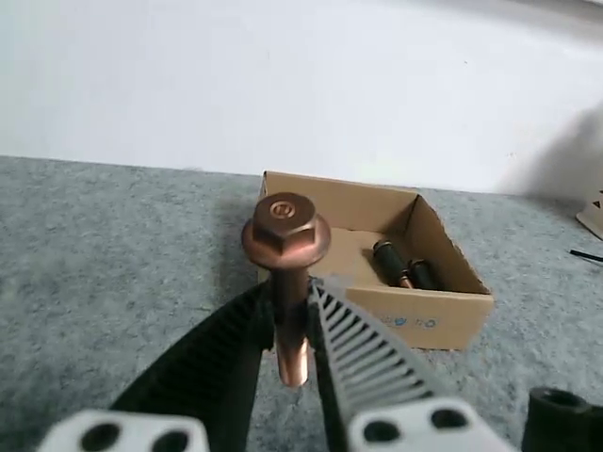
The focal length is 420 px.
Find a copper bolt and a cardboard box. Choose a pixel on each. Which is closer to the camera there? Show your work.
Copper bolt: pixel (285, 237), depth ≈ 10.0 cm
Cardboard box: pixel (363, 214), depth ≈ 40.8 cm
Depths: 10.0 < 40.8
Closer: copper bolt
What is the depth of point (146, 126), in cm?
42.7
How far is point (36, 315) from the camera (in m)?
0.257
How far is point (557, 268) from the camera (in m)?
0.437
